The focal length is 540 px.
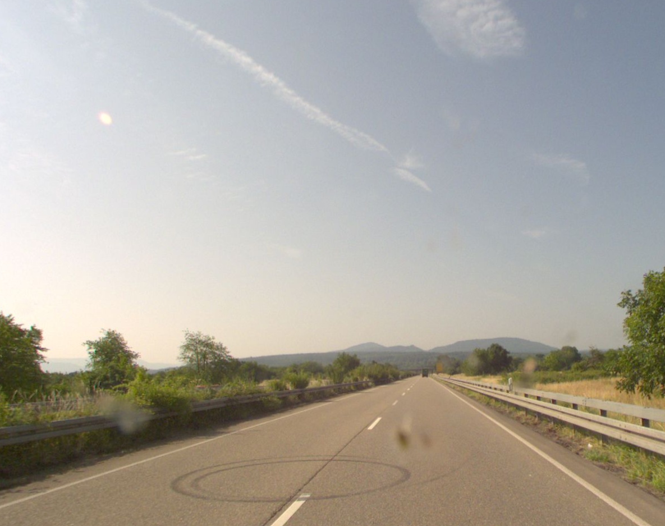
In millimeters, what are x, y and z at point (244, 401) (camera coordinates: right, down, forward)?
(-3298, 5320, 21152)

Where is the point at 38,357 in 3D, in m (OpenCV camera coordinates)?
(-22.01, 7.48, 44.97)

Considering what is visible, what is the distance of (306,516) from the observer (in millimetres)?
5638

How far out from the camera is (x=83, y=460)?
11294mm

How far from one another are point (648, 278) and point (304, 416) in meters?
15.9

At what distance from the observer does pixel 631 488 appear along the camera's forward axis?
608 centimetres

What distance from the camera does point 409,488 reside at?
22.2ft

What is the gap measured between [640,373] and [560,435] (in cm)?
1496

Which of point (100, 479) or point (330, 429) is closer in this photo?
point (100, 479)

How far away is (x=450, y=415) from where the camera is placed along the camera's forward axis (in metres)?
18.1

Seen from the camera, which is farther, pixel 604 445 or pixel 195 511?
pixel 604 445

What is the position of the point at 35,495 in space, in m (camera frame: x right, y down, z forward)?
(-3.90, 3.09, 7.49)

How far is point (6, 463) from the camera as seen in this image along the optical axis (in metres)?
9.66

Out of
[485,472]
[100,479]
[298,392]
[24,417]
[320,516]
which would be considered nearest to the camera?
[320,516]

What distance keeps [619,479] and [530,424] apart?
884 centimetres

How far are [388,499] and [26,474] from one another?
22.7ft

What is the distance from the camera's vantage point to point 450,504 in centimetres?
574

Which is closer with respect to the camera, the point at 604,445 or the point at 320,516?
the point at 320,516

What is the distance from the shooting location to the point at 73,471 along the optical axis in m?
9.53

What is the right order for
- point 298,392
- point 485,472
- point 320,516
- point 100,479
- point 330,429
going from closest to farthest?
point 320,516, point 485,472, point 100,479, point 330,429, point 298,392

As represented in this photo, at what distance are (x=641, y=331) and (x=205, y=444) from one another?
1933 centimetres

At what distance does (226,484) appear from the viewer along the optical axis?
24.9ft

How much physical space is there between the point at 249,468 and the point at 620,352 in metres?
20.2
